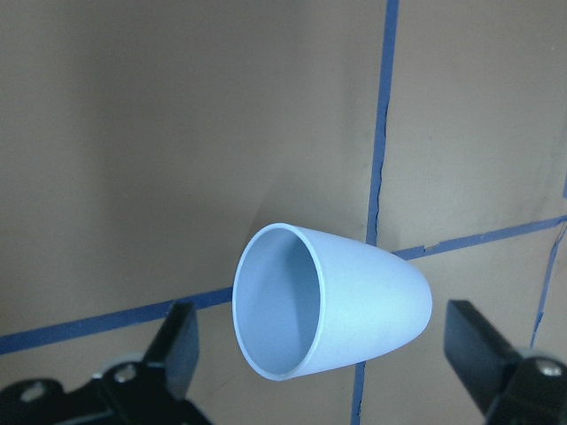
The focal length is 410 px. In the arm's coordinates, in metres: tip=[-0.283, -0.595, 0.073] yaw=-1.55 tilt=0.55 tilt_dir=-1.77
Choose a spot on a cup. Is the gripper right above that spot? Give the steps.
Cup: pixel (355, 310)
Where the gripper would land: (248, 252)
Gap right in the image ≈ 0.025 m
Gap up in the image ≈ -0.013 m
Image right, in the arm's axes = (cos(yaw), sin(yaw)) = (cos(-1.55), sin(-1.55)) = (0.021, -1.000)
Image up, in the arm's axes = (-sin(yaw), cos(yaw)) = (1.000, 0.021)
Move = gap right × image right + gap up × image up = 0.025 × (0.021, -1.000) + (-0.013) × (1.000, 0.021) = (-0.012, -0.025) m
New position = tip + move = (-0.283, -0.595) + (-0.012, -0.025) = (-0.295, -0.620) m
Length of the move = √((-0.012)² + (-0.025)²) = 0.028 m
Lined up (within 0.02 m)? 0.028 ≥ 0.02, so no
